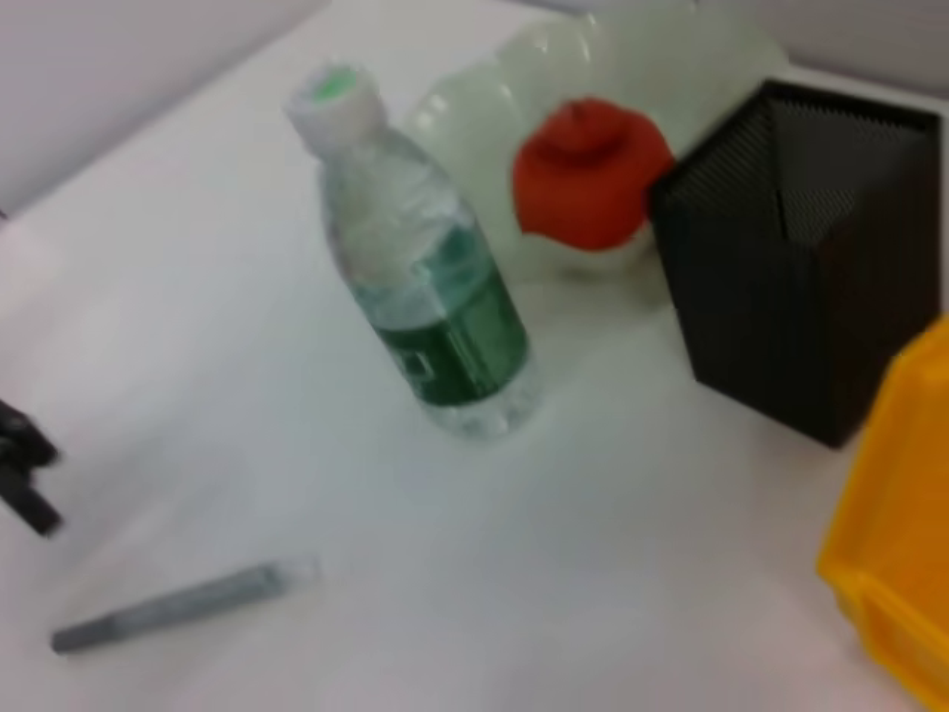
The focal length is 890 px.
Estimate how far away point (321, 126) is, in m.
0.310
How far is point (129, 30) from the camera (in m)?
0.768
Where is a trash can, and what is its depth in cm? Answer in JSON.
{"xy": [905, 564], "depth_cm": 25.1}
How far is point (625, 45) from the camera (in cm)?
53.2
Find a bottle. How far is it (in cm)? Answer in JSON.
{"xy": [432, 312], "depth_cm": 35.4}
